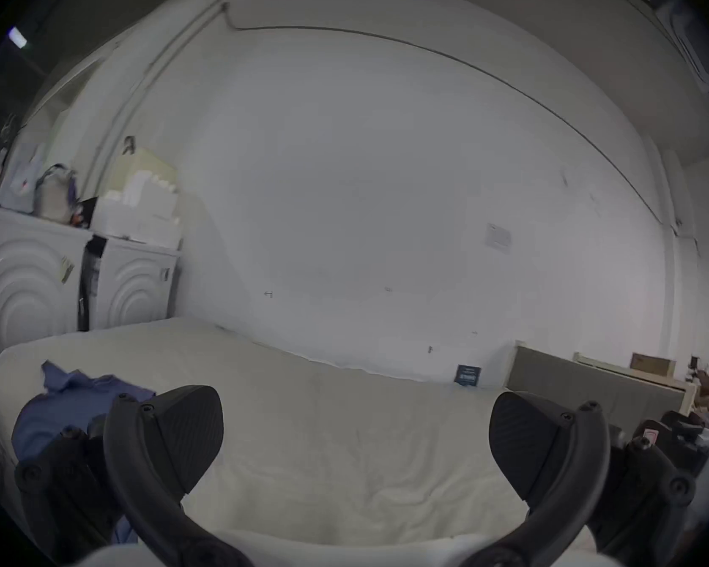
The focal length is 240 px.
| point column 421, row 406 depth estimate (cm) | 88 |
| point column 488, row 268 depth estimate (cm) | 138 |
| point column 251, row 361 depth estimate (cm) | 88 |
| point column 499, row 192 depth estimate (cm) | 141 |
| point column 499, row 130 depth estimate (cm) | 144 |
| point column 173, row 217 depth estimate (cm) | 108 |
